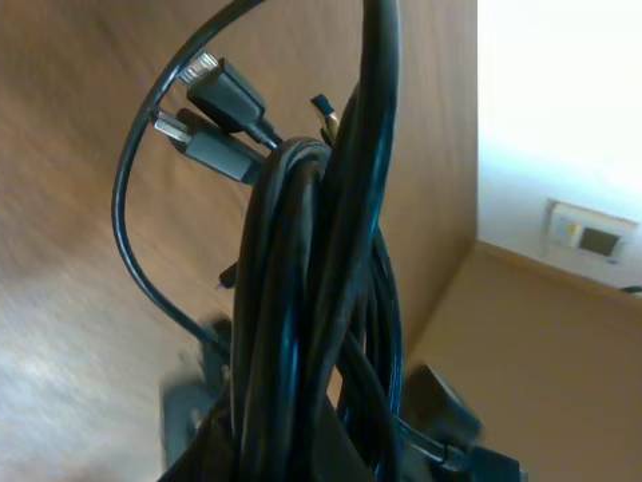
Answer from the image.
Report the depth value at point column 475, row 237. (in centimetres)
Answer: It's about 102.6 centimetres away.
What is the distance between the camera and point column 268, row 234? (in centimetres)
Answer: Point column 268, row 234 sits about 7.7 centimetres away.
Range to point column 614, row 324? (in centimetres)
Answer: 90.6 centimetres, roughly.
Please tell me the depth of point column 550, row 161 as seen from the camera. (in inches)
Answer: Depth: 28.6 inches.
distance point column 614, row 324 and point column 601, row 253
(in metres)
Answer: Just about 0.159 metres.
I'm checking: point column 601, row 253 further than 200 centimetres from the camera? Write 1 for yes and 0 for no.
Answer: 0
